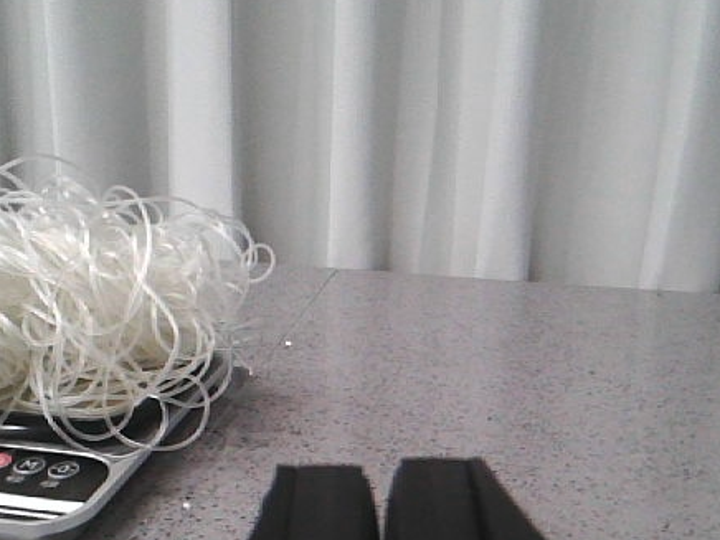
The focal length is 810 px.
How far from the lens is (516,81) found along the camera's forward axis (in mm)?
674

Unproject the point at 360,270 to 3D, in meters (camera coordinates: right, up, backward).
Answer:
(0.001, 0.000, -0.732)

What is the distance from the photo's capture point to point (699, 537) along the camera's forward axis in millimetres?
328

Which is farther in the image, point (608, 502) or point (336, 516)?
point (608, 502)

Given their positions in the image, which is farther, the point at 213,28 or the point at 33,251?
the point at 213,28

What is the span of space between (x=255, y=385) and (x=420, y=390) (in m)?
0.096

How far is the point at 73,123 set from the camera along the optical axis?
742 mm

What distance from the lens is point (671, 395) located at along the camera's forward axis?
1.551ft

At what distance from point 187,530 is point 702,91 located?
21.06 inches

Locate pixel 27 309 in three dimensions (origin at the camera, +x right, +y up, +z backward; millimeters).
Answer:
(-137, -16, -337)

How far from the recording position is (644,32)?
2.188 ft

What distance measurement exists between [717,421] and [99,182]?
56.7 cm

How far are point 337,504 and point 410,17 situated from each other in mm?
646

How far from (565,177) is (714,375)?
25.2cm

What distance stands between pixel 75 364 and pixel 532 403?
24.5 centimetres

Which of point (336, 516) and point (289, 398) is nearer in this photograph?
point (336, 516)

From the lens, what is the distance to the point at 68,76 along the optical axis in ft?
2.393

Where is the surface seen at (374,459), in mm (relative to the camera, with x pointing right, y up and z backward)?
(7, -90, -383)

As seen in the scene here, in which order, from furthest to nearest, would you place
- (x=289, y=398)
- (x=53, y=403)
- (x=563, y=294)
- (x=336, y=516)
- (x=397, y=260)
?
(x=397, y=260)
(x=563, y=294)
(x=289, y=398)
(x=53, y=403)
(x=336, y=516)

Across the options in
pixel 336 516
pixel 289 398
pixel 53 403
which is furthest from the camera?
pixel 289 398

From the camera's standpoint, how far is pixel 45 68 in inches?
29.45

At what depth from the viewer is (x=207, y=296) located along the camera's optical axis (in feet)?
1.276

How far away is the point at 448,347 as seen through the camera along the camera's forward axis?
0.540 meters
